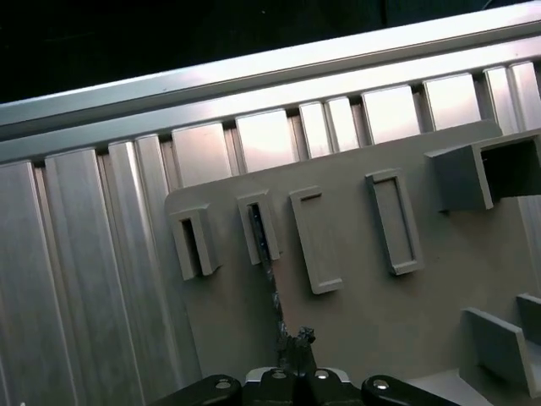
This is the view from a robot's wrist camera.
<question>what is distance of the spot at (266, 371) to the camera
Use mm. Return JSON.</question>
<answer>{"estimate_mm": 121}</answer>
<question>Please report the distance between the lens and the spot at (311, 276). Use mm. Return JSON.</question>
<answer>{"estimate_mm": 186}</answer>
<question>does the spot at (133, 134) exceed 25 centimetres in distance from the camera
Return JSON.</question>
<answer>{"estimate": false}</answer>
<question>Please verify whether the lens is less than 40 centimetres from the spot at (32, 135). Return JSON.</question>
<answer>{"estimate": true}</answer>
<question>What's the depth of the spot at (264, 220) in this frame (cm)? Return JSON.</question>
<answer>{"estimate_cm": 17.4}</answer>
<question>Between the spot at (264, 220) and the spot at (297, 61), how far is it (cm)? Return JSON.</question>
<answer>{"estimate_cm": 10.2}</answer>
